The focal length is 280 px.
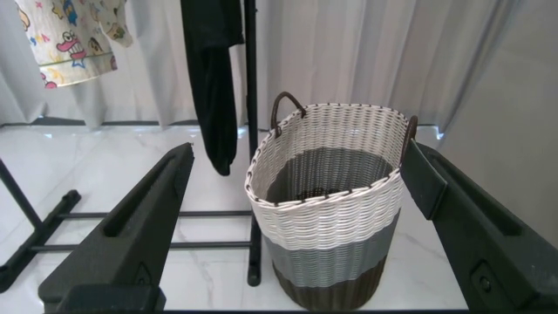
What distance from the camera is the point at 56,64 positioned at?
47.2cm

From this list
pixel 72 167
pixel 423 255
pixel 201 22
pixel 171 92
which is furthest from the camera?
pixel 171 92

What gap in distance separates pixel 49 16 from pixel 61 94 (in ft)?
4.295

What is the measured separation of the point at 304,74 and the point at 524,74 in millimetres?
886

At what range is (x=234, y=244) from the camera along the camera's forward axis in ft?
3.043

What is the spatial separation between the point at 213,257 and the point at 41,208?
707mm

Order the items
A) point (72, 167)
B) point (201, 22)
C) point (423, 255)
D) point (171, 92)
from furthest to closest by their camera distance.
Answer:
point (171, 92)
point (72, 167)
point (423, 255)
point (201, 22)

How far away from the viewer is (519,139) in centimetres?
100.4

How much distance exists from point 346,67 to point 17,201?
1.404 meters

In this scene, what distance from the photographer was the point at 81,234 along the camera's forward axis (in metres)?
0.952

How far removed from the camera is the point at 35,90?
1.490m

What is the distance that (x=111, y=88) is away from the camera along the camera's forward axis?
1.466 meters

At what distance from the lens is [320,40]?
1.350 meters

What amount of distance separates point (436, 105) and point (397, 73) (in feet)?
1.121

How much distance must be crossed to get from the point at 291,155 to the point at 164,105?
3.235ft

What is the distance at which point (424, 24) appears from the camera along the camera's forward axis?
1.273 meters

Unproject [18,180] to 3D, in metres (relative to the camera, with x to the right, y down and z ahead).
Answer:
(-1.070, 0.097, 1.157)

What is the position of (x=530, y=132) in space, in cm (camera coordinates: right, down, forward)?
(88.4, -8.9, 96.6)

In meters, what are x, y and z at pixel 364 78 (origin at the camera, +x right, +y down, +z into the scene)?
(0.446, -0.406, 1.434)

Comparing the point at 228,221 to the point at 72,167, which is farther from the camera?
the point at 72,167

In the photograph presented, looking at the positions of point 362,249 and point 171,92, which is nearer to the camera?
point 362,249

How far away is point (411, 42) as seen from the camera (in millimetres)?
1324

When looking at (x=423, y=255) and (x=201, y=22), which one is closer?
(x=201, y=22)
